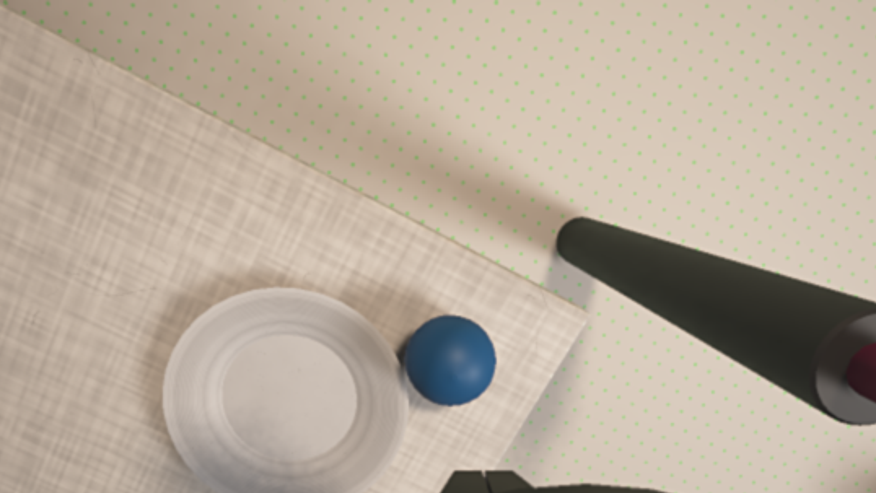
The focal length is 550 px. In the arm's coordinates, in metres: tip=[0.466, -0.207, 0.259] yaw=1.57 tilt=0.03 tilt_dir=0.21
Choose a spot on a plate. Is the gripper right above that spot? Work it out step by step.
Plate: at (285, 401)
Where the gripper would land: (421, 256)
Error right in the image ≈ -0.101 m
Error up in the image ≈ -0.109 m
Image right, in the arm's axes = (cos(yaw), sin(yaw)) = (cos(1.57), sin(1.57)) = (0.001, 1.000)
Image up, in the arm's axes = (-sin(yaw), cos(yaw)) = (-1.000, 0.001)
Move = error right * image right + error up * image up = -0.101 * (0.001, 1.000) + (-0.109) * (-1.000, 0.001) = (0.109, -0.101) m
Target = tip + move = (0.466, -0.207) + (0.109, -0.101) = (0.575, -0.308) m
Distance to move = sqrt(0.109^2 + (-0.101)^2) = 0.149 m
Lined up (within 0.02 m)? 0.149 >= 0.02, so no
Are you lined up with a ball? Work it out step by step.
Ball: at (450, 360)
Where the gripper would land: (421, 256)
Error right in the image ≈ 0.016 m
Error up in the image ≈ -0.056 m
Image right, in the arm's axes = (cos(yaw), sin(yaw)) = (cos(1.57), sin(1.57)) = (0.001, 1.000)
Image up, in the arm's axes = (-sin(yaw), cos(yaw)) = (-1.000, 0.001)
Move = error right * image right + error up * image up = 0.016 * (0.001, 1.000) + (-0.056) * (-1.000, 0.001) = (0.056, 0.016) m
Target = tip + move = (0.466, -0.207) + (0.056, 0.016) = (0.522, -0.191) m
Distance to move = sqrt(0.056^2 + 0.016^2) = 0.058 m
Lined up (within 0.02 m)? 0.058 >= 0.02, so no
